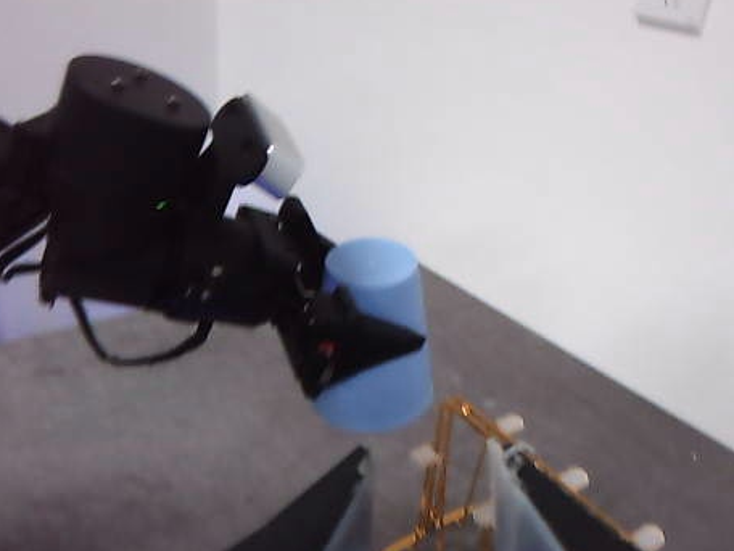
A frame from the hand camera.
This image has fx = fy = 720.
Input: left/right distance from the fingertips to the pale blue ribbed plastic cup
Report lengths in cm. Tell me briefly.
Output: Roughly 4cm to the left.
